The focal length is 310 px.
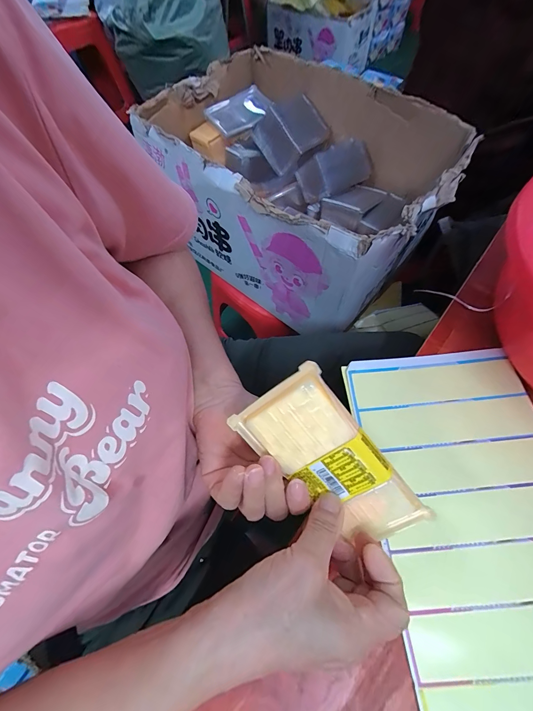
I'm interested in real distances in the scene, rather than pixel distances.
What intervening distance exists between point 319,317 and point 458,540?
1.319ft

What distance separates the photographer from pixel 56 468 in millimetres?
165

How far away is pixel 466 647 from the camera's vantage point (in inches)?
8.91

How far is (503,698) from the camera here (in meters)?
0.211

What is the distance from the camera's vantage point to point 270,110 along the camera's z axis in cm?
61.9

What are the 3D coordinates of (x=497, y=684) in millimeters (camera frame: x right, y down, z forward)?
(160, 228, 215)

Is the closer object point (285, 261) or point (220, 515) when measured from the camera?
point (220, 515)

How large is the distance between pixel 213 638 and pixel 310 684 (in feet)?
0.408

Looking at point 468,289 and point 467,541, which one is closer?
point 467,541

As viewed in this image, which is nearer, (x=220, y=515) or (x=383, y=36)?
(x=220, y=515)

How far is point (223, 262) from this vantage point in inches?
26.59

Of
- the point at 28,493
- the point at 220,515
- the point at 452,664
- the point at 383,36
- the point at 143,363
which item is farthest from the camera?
the point at 383,36

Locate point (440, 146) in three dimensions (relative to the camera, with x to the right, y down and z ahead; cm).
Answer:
(33.6, -40.3, 59.7)

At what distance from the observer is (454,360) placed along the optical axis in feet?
1.071

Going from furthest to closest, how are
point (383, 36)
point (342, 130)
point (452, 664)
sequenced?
1. point (383, 36)
2. point (342, 130)
3. point (452, 664)

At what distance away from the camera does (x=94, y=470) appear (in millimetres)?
189

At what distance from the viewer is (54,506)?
16.5cm

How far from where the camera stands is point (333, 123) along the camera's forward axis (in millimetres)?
738

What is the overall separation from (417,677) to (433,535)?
0.309ft

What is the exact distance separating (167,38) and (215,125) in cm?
73.9

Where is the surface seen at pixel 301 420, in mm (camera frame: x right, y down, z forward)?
(24, 46, 216)

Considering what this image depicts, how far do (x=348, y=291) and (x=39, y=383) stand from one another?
42.3cm

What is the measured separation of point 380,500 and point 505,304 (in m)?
0.228
